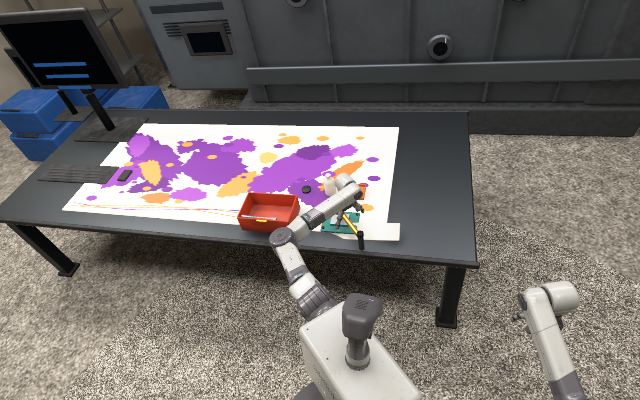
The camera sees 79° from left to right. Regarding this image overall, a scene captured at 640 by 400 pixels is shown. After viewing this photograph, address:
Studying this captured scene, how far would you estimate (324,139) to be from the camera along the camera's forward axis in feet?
8.743

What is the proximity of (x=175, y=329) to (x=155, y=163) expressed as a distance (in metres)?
1.164

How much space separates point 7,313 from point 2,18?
2126 mm

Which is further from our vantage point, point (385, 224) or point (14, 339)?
point (14, 339)

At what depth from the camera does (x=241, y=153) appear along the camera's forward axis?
2.688 metres

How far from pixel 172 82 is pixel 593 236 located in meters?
4.809

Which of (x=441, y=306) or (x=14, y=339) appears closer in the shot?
(x=441, y=306)

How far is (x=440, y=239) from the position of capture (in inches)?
78.18

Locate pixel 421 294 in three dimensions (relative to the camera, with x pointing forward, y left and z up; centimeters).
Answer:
(260.8, -68.0, -63.3)

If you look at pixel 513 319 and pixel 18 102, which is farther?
pixel 18 102

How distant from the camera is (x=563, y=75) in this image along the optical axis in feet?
9.994

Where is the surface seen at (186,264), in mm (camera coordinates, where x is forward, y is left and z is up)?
(3062, 1050, -507)

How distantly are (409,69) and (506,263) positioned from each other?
5.681ft

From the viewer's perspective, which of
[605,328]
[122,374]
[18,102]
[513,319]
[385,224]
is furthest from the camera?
[18,102]

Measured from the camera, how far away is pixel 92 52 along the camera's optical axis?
2.589m

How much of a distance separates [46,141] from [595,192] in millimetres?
5081

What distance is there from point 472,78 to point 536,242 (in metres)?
1.412

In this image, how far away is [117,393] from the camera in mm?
2438

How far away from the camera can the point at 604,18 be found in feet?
9.024

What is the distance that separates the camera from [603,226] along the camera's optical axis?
2.769 metres

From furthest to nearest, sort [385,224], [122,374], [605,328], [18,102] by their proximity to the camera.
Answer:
[18,102] → [122,374] → [605,328] → [385,224]

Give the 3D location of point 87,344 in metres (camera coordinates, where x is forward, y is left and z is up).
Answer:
(2.703, 1.614, -1.003)

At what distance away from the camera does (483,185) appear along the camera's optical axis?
125.62 inches
